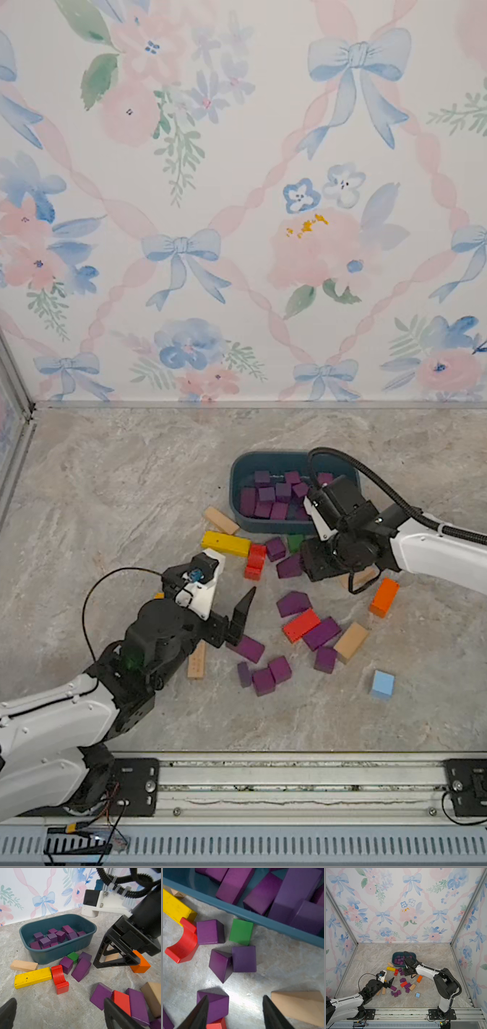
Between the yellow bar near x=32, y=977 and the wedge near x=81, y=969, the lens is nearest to the yellow bar.
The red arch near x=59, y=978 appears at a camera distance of 0.22 meters.
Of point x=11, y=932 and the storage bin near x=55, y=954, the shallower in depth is the storage bin near x=55, y=954.
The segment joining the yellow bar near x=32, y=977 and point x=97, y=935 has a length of 0.30 meters.
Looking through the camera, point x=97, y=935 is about 0.41 meters away.
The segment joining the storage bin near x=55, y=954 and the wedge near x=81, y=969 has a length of 0.08 meters.
